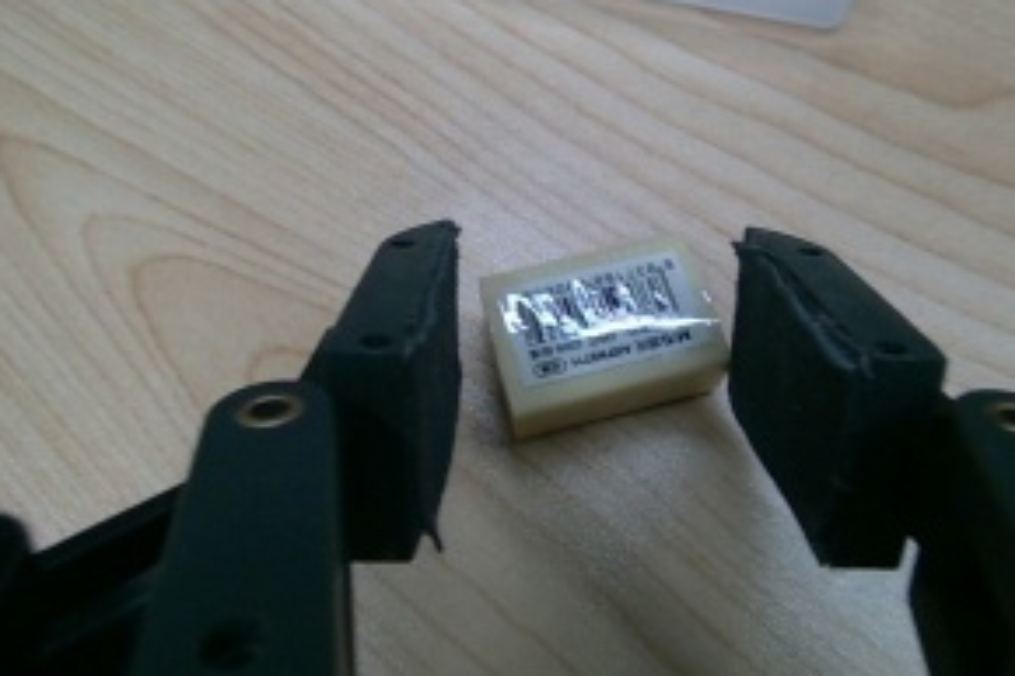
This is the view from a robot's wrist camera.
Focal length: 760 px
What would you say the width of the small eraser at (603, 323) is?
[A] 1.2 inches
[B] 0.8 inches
[A]
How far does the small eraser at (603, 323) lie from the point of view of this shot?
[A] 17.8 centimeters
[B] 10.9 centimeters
[B]
